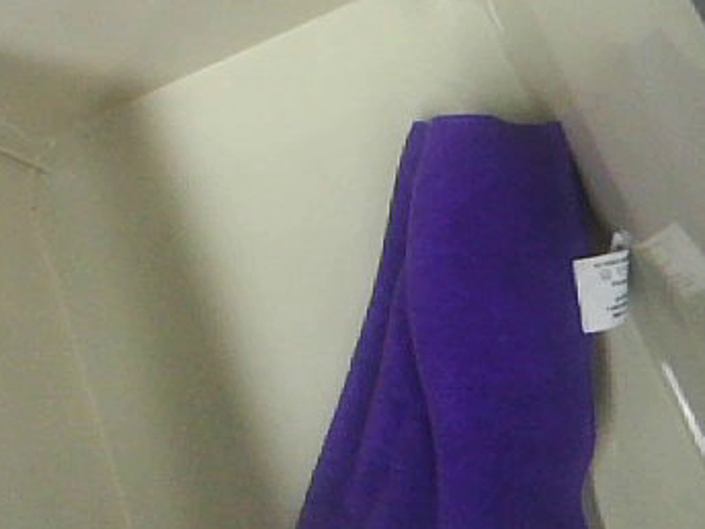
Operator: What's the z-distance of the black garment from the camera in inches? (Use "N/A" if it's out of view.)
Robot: N/A
Operator: Where in the image can you see the small white tag? (Use "N/A" if it's out of view.)
Robot: <603, 290>
Operator: Depth estimate for pixel <199, 204>, please. Give it in inches.
Robot: 16.8
Operator: Locate a beige basket with one point. (Use "N/A" if it's out of view.)
Robot: <74, 7>
Operator: How far does the camera sit from pixel <273, 322> in inches?
Robot: 16.4
